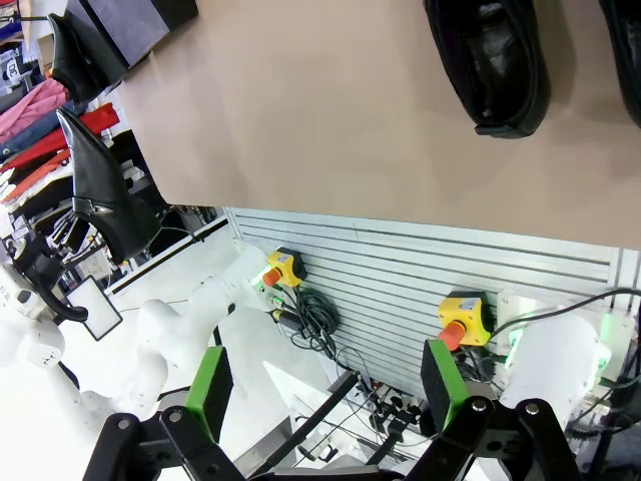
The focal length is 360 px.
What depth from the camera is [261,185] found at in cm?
61.2

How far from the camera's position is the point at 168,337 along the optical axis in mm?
835

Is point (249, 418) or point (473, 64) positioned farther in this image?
point (249, 418)

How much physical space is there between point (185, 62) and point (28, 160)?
1455 mm

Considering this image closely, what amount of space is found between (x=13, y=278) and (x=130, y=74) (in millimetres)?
591

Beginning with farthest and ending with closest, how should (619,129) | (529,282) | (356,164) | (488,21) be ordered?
(529,282) → (356,164) → (619,129) → (488,21)

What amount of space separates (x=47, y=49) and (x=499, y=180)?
615.5 cm

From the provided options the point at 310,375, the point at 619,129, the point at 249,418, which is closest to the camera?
the point at 619,129

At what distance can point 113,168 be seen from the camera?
47.0 cm

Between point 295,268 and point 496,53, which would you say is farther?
point 295,268

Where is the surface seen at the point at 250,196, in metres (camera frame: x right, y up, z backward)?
(-0.132, 0.092, -0.657)

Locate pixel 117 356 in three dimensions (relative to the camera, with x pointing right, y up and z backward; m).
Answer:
(-0.709, -0.377, -1.082)

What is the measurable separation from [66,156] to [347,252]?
1.61 metres

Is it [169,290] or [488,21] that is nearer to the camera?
[488,21]

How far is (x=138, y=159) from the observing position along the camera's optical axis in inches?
73.73

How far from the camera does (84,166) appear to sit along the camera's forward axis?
448mm

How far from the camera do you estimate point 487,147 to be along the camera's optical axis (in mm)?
317

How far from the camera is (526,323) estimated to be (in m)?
0.52

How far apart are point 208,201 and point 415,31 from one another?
61.4cm

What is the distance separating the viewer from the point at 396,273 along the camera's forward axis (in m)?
0.71

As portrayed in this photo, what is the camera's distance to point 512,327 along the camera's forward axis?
54.3 cm

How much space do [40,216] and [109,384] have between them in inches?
42.52

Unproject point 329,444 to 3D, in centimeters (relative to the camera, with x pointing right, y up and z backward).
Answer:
(2.3, -72.9, -121.3)
